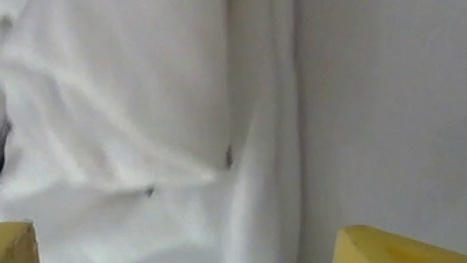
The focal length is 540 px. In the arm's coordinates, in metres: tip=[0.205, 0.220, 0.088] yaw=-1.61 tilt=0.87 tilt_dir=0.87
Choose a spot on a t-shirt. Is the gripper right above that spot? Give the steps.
T-shirt: pixel (127, 4)
Spot straight below the gripper: (372, 183)
Gap right in the image ~ -0.041 m
Gap up in the image ~ 0.048 m
Image right, in the arm's axes = (cos(yaw), sin(yaw)) = (cos(-1.61), sin(-1.61)) = (-0.039, -0.999)
Image up, in the arm's axes = (-sin(yaw), cos(yaw)) = (0.999, -0.039)
Move = gap right * image right + gap up * image up = -0.041 * (-0.039, -0.999) + 0.048 * (0.999, -0.039) = (0.050, 0.039) m
Goal = tip + move = (0.205, 0.220) + (0.050, 0.039) = (0.255, 0.259) m
Length of the move = sqrt(0.050**2 + 0.039**2) = 0.063 m
Lined up (within 0.02 m)? 0.063 >= 0.02, so no
